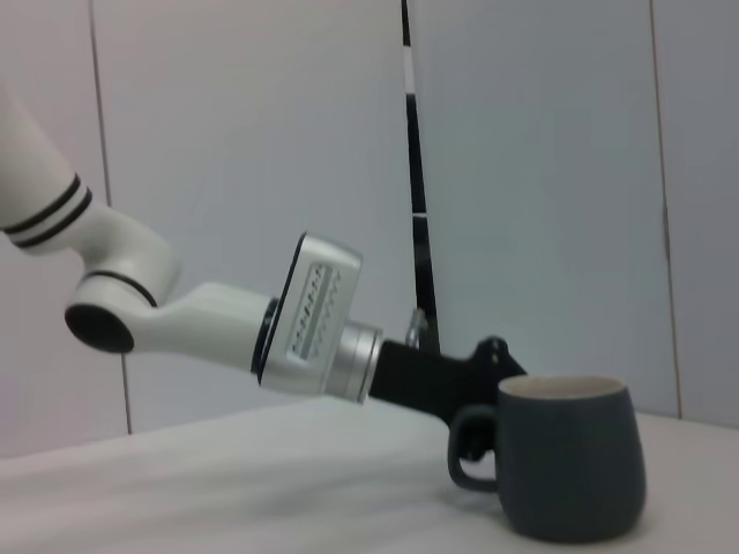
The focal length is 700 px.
- Give the pixel coordinates of the cup.
- (572, 469)
